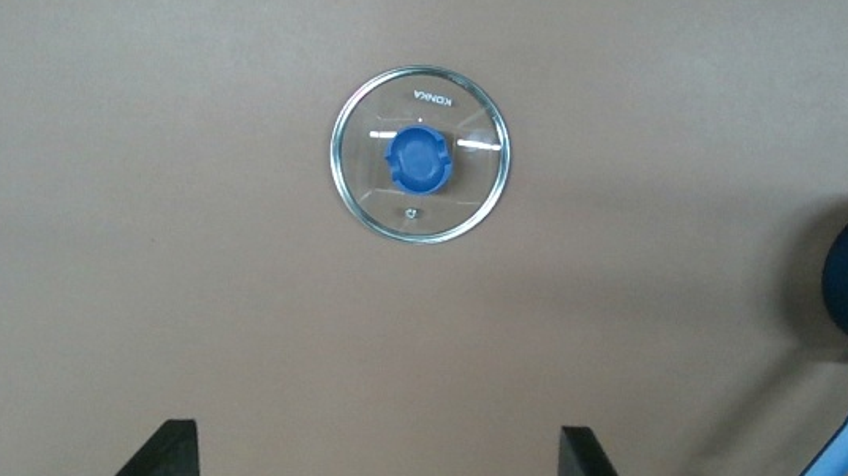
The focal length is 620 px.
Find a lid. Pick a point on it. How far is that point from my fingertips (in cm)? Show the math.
Where the fingertips would meet: pixel (379, 461), depth ≈ 16.4 cm
Lid: pixel (421, 155), depth ≈ 54.3 cm
Ahead = object depth - fingertip depth = 54.3 - 16.4 = 37.9 cm
Right of the fingertips ≈ 1.4 cm
Down from the fingertips ≈ -12.8 cm
Total distance = sqrt(ahead^2 + right^2 + down^2) = sqrt(37.9^2 + 1.4^2 + (-12.8)^2) = 40.0 cm
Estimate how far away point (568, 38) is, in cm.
57.5
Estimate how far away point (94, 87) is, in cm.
59.7
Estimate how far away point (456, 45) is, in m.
0.579
